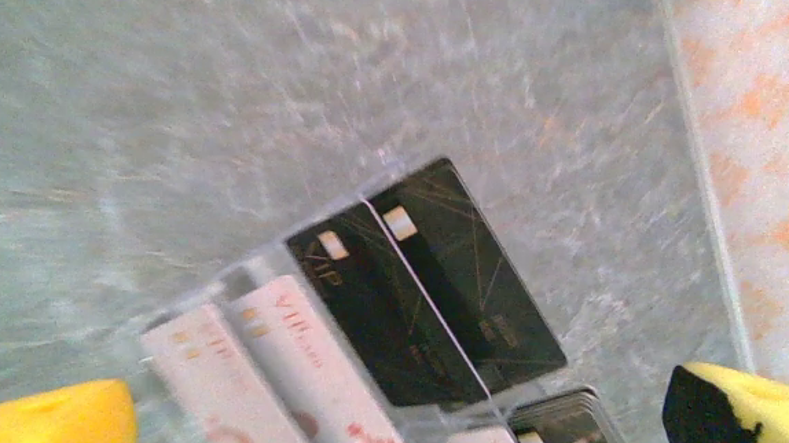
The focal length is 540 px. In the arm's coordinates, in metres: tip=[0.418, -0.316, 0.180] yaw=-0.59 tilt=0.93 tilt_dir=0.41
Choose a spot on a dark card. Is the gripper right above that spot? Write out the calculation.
Dark card: pixel (444, 238)
Where the gripper would land: (178, 373)
Error right in the image ≈ 0.068 m
Error up in the image ≈ 0.046 m
Image right, in the arm's axes = (cos(yaw), sin(yaw)) = (cos(-0.59), sin(-0.59)) = (0.831, -0.556)
Image up, in the arm's axes = (-sin(yaw), cos(yaw)) = (0.556, 0.831)
Move = error right × image right + error up × image up = 0.068 × (0.831, -0.556) + 0.046 × (0.556, 0.831) = (0.082, 0.000) m
Goal = tip + move = (0.418, -0.316) + (0.082, 0.000) = (0.500, -0.316) m
Length of the move = √(0.082² + 0.000²) = 0.082 m
Lined up (within 0.02 m)? 0.082 ≥ 0.02, so no
